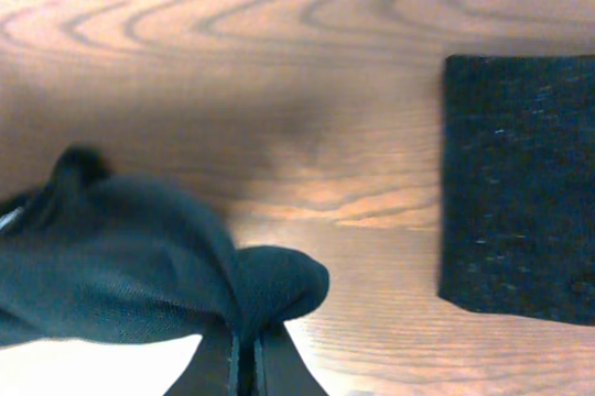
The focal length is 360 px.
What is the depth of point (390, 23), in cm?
43.0
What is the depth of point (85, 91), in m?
0.487
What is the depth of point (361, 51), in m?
0.432
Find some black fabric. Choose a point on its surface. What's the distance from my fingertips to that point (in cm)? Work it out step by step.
Where the fingertips would meet: at (247, 327), depth ≈ 9.5 cm
Black fabric: at (523, 102), depth ≈ 34.0 cm
Forward = object depth − fingertip depth = 34.0 − 9.5 = 24.5 cm
Right of the fingertips ≈ 26.6 cm
Down from the fingertips ≈ -12.5 cm
Distance = √(forward² + right² + down²) = √(24.5² + 26.6² + (-12.5)²) = 38.3 cm
